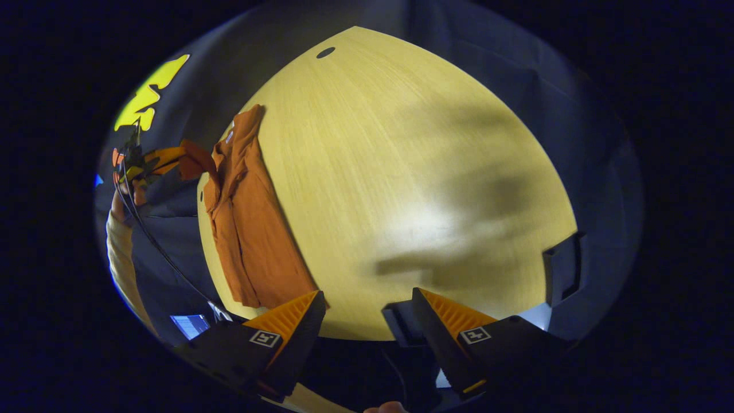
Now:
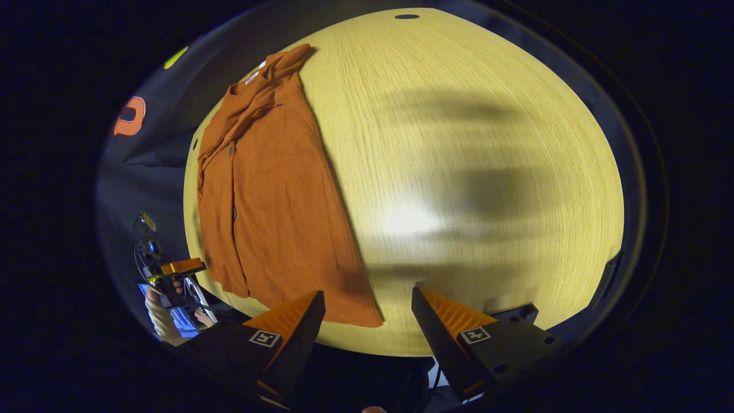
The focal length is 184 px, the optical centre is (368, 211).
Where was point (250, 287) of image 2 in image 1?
[260, 298]
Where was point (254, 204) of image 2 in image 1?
[251, 241]
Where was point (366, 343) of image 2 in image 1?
[331, 329]
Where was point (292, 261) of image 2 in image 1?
[277, 274]
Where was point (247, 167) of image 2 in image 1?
[242, 217]
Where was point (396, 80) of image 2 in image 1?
[308, 141]
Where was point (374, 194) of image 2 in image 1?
[305, 227]
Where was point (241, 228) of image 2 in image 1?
[247, 258]
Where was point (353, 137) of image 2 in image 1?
[290, 192]
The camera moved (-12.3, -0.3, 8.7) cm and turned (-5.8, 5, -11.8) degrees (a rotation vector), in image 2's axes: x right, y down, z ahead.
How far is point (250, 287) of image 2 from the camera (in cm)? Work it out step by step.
Same point in image 1: (260, 298)
Lens distortion: too large to triangulate
Depth ≈ 23.7 cm
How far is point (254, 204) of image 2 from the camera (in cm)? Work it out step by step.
Same point in image 1: (251, 241)
Lens distortion: too large to triangulate
Depth ≈ 22.8 cm
